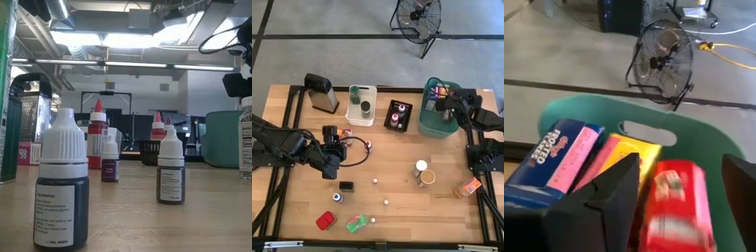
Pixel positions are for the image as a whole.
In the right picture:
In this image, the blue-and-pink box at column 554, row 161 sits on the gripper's left.
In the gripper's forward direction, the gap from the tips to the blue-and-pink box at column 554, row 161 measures 0.04 m.
